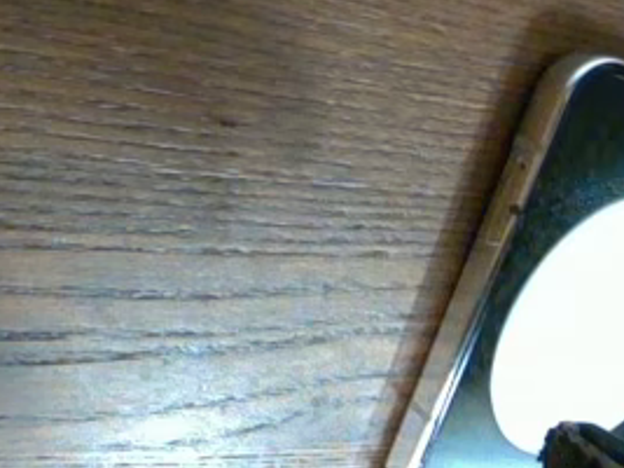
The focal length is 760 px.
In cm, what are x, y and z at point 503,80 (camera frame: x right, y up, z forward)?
(3.1, 2.5, 12.9)

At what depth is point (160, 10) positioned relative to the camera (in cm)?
9.4

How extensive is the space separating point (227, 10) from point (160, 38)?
1.0cm

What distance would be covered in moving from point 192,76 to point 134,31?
0.010 metres

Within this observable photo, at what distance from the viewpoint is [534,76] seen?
0.434ft

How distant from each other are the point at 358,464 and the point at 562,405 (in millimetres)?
43

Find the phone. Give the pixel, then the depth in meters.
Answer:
(601, 305), 0.151 meters

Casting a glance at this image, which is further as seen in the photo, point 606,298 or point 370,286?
point 606,298

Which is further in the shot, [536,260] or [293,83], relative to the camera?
[536,260]

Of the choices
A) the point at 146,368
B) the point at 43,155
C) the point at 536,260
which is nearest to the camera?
the point at 43,155

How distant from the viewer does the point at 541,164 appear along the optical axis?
12.9cm

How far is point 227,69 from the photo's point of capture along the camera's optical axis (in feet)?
0.334

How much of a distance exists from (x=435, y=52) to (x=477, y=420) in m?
0.069

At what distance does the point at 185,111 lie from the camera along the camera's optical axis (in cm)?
10.1

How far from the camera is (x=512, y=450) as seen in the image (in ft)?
0.513

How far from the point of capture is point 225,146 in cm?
10.6

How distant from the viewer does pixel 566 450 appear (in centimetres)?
10.4

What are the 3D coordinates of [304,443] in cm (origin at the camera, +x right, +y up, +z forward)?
(-0.2, -3.7, 13.7)
